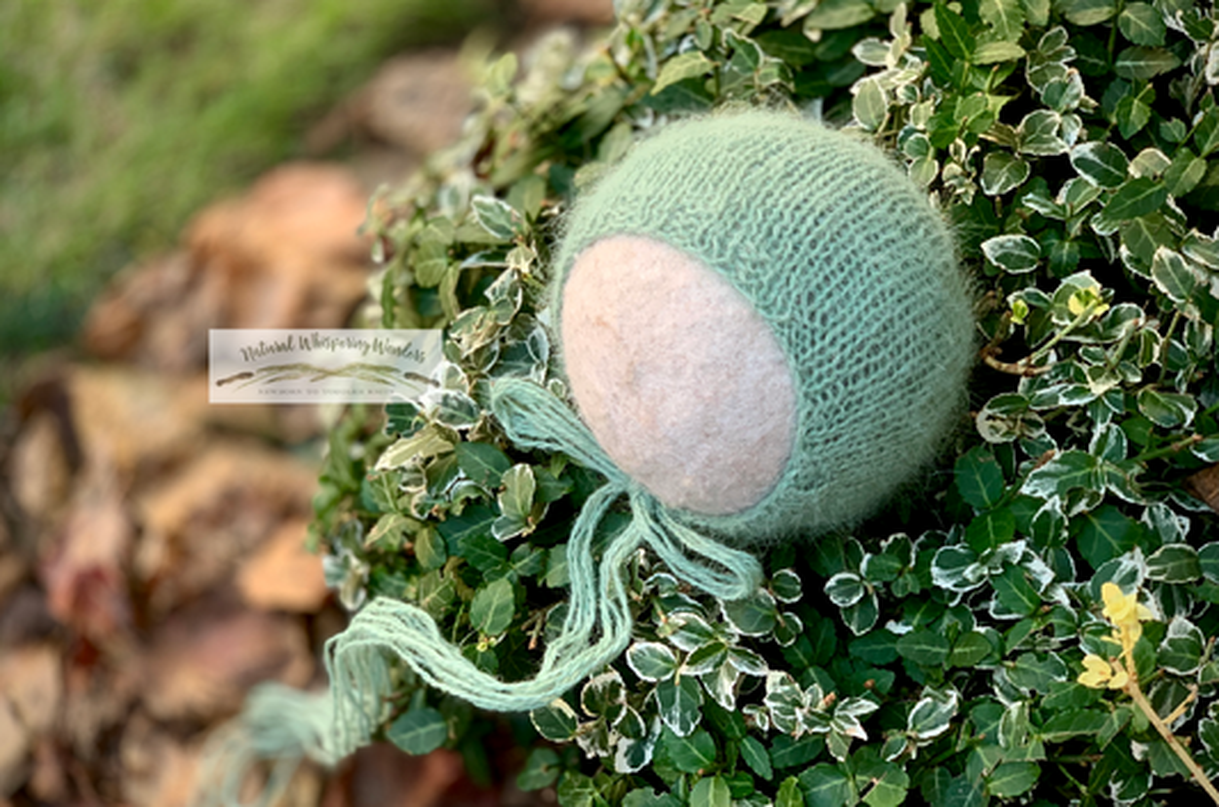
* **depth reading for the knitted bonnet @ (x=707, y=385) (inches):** 16.4
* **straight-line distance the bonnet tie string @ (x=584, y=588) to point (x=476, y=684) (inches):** 1.7
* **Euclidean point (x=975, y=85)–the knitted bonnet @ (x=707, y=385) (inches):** 5.4
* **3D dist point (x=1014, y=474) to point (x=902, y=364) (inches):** 2.7
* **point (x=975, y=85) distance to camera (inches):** 18.4
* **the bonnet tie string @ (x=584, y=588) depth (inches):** 18.1
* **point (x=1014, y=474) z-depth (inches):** 18.4
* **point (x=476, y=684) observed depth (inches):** 17.7
